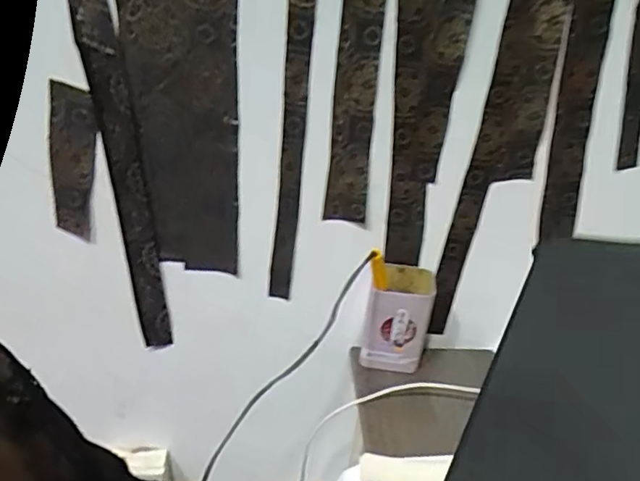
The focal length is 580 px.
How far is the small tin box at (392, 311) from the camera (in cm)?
70.5
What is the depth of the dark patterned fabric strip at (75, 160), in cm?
62.4
